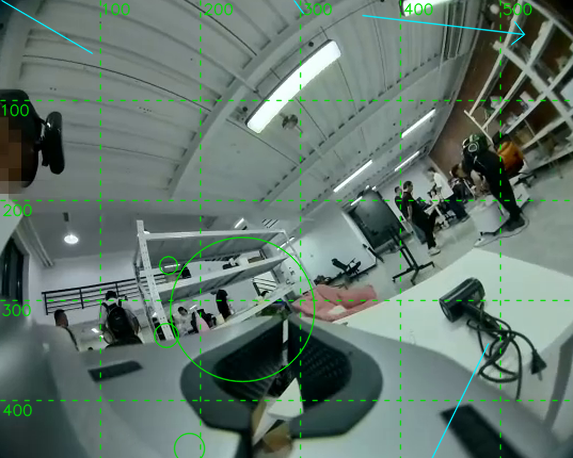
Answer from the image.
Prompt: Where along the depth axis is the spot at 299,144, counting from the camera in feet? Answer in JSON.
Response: {"result_ft": 8.3}

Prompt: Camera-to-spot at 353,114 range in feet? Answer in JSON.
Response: {"result_ft": 7.9}

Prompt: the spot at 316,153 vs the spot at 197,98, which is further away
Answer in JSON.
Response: {"result": "spot at 316,153"}

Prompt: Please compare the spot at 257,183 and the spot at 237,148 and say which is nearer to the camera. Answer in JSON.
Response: {"result": "spot at 237,148"}

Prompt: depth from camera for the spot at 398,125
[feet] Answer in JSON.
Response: {"result_ft": 10.5}

